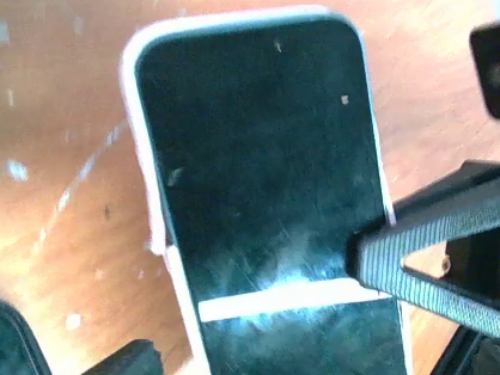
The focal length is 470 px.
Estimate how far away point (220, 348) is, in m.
0.14
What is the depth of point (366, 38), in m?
0.33
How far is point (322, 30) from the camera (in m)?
0.14
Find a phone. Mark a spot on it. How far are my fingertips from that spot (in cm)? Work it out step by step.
Where the fingertips would meet: pixel (318, 368), depth ≈ 9.5 cm
Phone: pixel (268, 232), depth ≈ 14.6 cm
Ahead = object depth - fingertip depth = 14.6 - 9.5 = 5.1 cm
Right of the fingertips ≈ -1.5 cm
Down from the fingertips ≈ -2.4 cm
Total distance = sqrt(ahead^2 + right^2 + down^2) = sqrt(5.1^2 + (-1.5)^2 + (-2.4)^2) = 5.8 cm
